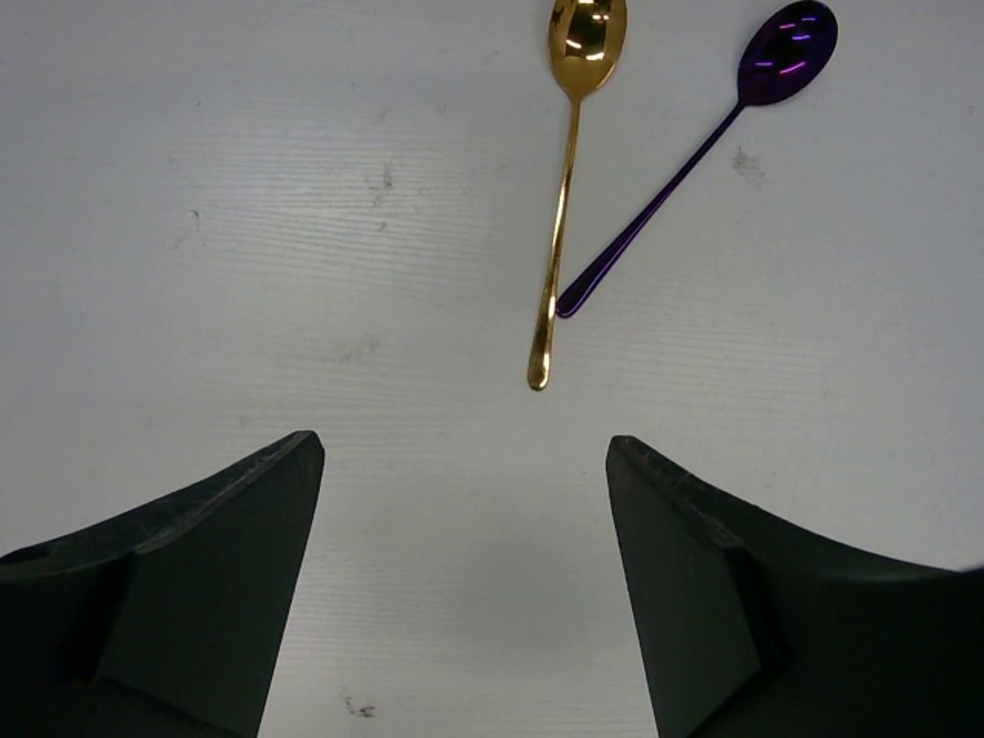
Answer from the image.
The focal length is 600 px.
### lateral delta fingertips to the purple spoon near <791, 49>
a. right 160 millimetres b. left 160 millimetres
a. right 160 millimetres

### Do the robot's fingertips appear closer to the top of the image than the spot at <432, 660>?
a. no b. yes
b. yes

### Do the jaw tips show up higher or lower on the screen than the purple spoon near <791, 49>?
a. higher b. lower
b. lower

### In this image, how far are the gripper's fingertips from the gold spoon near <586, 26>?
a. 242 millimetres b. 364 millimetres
a. 242 millimetres

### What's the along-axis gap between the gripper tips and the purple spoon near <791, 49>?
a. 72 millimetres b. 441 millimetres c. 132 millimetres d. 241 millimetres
d. 241 millimetres

